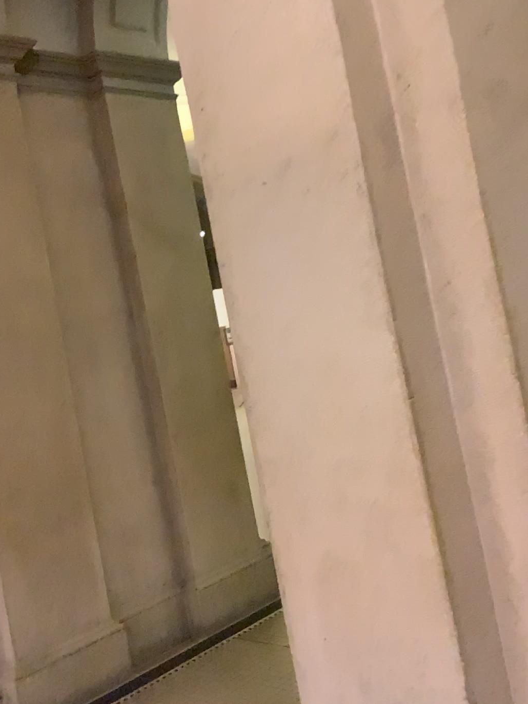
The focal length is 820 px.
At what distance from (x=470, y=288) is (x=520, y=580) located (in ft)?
2.30

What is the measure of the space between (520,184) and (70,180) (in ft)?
9.46

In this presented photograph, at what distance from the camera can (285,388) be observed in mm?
2150

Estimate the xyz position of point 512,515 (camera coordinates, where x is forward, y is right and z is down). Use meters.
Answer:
(1.97, 0.58, 0.38)

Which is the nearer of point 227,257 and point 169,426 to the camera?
point 227,257

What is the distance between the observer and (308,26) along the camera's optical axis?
193 centimetres

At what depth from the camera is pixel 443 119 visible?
6.33ft

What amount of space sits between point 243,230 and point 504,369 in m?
0.75

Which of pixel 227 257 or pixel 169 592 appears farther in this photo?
pixel 169 592

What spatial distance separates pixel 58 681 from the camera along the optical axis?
12.6 feet

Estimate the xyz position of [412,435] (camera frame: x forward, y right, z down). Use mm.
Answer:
(1926, 344, 191)

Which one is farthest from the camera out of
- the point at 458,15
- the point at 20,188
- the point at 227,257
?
the point at 20,188

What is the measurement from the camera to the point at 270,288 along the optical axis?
2.13 metres

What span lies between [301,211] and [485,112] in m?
0.51

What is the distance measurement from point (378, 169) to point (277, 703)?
247 cm

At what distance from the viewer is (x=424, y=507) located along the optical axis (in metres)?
1.92

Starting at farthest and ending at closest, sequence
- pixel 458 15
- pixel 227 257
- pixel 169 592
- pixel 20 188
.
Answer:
pixel 169 592, pixel 20 188, pixel 227 257, pixel 458 15

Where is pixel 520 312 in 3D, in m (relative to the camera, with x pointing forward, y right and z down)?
(2.09, 0.65, -0.10)

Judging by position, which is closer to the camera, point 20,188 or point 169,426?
point 20,188

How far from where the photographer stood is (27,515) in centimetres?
386

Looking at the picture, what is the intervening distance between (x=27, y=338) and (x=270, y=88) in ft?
7.61

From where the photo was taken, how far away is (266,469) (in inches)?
88.7

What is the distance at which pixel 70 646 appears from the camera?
12.8 feet
